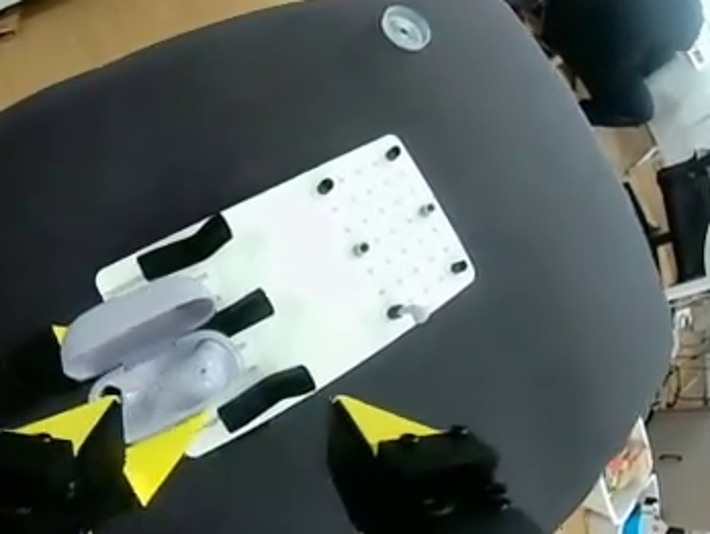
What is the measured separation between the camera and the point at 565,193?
50.5 centimetres

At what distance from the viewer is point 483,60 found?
0.50m

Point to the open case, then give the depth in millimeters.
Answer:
(168, 371), 117 millimeters

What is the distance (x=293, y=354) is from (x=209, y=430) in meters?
0.09

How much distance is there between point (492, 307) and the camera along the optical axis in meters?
0.42

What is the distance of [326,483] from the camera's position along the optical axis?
32.2 cm

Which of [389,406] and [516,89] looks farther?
[516,89]

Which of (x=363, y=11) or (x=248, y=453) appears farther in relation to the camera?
(x=363, y=11)

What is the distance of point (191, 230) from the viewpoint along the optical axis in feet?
1.03

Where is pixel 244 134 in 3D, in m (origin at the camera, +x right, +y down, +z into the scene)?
(-0.092, -0.116, 0.354)

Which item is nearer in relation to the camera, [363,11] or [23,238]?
[23,238]

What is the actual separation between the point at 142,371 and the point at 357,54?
1.333 feet

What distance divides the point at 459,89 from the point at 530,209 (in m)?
0.16

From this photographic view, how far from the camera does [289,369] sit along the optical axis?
294 mm

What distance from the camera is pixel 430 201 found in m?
0.41

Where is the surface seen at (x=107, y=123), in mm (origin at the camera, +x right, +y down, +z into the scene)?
(-204, -123, 308)

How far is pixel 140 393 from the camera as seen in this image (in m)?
0.11

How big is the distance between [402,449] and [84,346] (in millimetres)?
87
